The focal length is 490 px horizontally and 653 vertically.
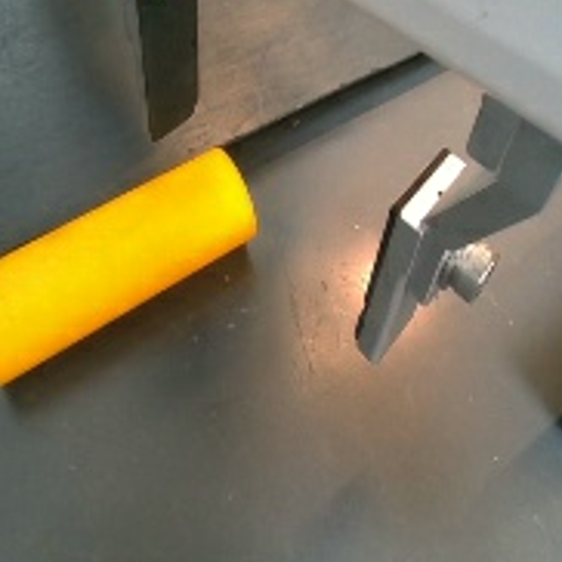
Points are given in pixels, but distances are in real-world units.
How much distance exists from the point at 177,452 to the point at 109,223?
0.06 m

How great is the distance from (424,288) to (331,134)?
129 mm

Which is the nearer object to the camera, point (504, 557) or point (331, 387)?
point (504, 557)

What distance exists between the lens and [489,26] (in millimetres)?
66

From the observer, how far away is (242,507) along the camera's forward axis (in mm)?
144

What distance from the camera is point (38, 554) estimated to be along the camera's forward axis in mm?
131

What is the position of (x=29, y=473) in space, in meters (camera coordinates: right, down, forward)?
(-0.079, 0.045, 0.142)

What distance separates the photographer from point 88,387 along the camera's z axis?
158mm

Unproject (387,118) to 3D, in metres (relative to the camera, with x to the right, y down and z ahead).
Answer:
(0.050, -0.058, 0.240)

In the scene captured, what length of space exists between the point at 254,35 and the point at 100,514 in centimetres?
15.7

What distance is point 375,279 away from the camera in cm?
12.3

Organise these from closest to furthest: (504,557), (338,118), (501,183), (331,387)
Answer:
1. (501,183)
2. (504,557)
3. (331,387)
4. (338,118)

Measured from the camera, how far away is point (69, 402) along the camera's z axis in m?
0.15

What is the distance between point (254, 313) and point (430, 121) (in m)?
0.12

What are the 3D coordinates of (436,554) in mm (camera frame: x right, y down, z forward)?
(45, 60, 143)

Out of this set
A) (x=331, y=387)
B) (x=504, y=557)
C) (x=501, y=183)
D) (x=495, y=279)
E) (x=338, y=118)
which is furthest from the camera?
(x=338, y=118)

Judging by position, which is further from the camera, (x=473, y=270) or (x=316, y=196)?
(x=316, y=196)

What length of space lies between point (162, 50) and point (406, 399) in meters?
0.12

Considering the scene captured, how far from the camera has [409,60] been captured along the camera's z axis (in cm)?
25.7

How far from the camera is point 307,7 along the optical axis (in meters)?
0.22

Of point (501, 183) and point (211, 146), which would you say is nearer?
point (501, 183)

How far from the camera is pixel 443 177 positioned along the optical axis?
0.11m

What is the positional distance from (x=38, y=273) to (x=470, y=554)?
0.487ft
